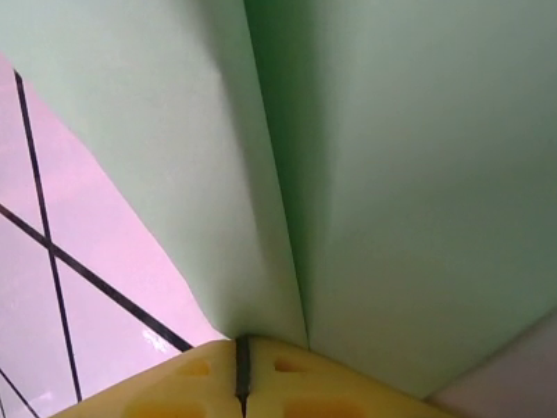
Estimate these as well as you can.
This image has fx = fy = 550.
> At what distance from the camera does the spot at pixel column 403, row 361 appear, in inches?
3.0
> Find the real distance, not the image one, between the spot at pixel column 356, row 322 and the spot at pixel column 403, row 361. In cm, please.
0.8
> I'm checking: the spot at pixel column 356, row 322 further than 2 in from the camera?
Yep.
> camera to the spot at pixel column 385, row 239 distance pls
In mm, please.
70
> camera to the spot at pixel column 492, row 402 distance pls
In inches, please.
2.7
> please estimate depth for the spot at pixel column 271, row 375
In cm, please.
7.8
